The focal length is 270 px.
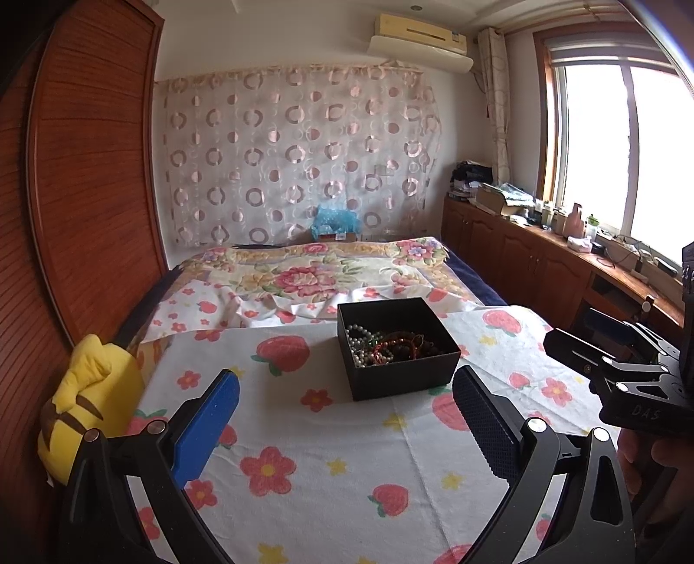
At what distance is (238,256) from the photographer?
1324 mm

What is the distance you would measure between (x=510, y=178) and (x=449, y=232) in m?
0.741

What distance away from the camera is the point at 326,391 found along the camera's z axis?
304 millimetres

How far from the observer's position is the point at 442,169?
203.4 cm

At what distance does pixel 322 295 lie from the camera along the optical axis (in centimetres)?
104.4

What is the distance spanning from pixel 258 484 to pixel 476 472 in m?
0.213

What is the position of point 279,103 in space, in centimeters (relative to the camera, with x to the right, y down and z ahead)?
(-50.0, -143.8, 157.6)

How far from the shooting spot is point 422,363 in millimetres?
277

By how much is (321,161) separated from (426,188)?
2.968 ft

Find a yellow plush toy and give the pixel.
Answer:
(93, 404)

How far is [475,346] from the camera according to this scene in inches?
14.75

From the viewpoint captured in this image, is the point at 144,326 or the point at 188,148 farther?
the point at 188,148

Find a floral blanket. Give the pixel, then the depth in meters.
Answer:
[312, 273], 1.222 meters

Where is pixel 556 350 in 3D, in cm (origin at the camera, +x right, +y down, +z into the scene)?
(13.1, 3.5, 12.6)

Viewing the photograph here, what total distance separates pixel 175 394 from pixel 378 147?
2109 millimetres

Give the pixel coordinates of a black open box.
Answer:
(403, 382)

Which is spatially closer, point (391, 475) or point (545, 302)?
point (391, 475)

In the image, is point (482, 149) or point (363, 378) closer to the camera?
point (363, 378)

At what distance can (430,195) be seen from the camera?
6.971 ft

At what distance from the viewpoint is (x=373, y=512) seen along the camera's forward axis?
17.6 cm
